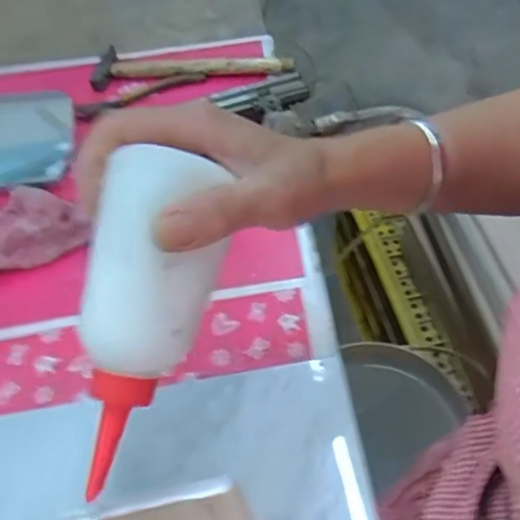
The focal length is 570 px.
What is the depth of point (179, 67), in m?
0.691
